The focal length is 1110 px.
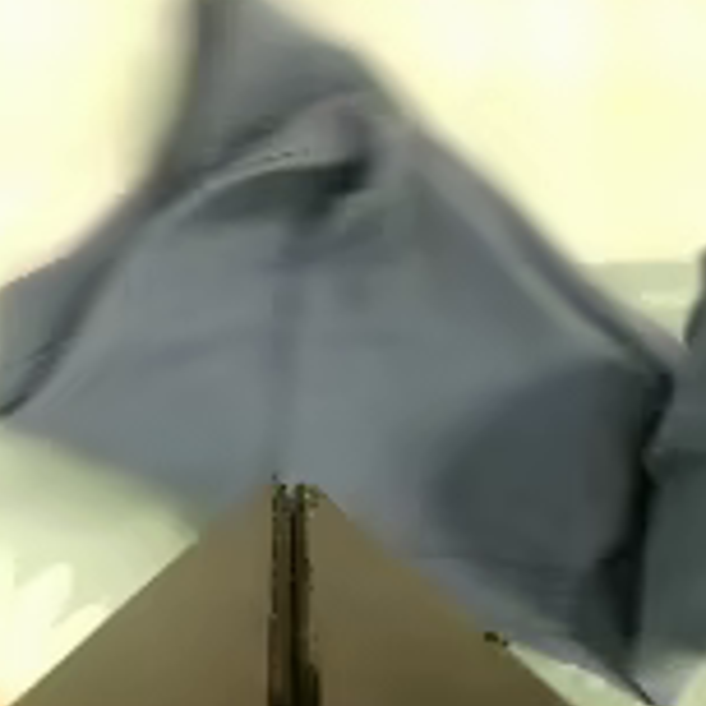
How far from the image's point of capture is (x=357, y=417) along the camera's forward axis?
1.360 ft

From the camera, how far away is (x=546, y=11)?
1.516 feet

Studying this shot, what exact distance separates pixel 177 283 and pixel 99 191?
0.129 feet

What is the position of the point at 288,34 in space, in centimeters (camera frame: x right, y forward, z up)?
(-2.2, 38.5, 11.1)

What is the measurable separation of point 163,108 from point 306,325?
3.60 inches

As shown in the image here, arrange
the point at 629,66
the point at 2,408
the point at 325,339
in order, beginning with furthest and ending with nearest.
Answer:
1. the point at 629,66
2. the point at 325,339
3. the point at 2,408

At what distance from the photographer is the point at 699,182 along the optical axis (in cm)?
52.8

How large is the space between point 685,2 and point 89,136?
12.10 inches

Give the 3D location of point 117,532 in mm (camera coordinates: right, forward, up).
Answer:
(-75, 350, -57)

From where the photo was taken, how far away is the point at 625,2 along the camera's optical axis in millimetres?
492

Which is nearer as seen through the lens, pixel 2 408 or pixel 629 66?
pixel 2 408

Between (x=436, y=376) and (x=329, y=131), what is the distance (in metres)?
0.10

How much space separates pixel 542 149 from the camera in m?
0.46

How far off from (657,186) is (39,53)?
294 millimetres

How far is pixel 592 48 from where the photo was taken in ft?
1.57

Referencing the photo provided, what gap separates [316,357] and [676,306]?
0.668 feet

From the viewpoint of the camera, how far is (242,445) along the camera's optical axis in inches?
14.97

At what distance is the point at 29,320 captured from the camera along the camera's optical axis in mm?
331

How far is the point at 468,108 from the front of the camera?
0.44 m

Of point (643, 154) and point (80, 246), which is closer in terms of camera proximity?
point (80, 246)

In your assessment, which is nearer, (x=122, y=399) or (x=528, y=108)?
(x=122, y=399)

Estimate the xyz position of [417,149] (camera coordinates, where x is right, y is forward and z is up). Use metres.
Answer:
(0.024, 0.421, 0.077)

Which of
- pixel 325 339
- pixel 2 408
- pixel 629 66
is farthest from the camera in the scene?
pixel 629 66
